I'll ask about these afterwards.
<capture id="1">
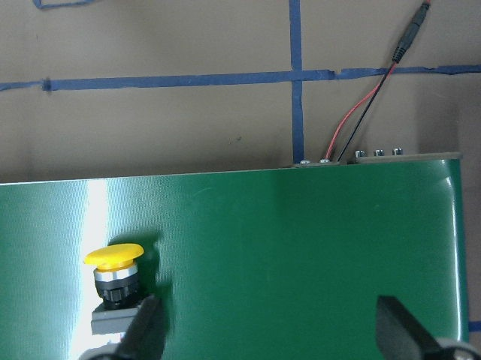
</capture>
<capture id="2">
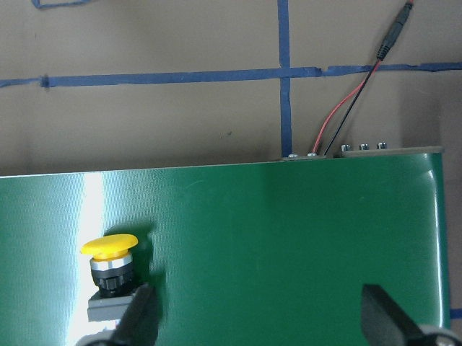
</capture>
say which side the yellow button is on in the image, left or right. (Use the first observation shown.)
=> left
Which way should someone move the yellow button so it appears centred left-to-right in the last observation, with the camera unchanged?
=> right
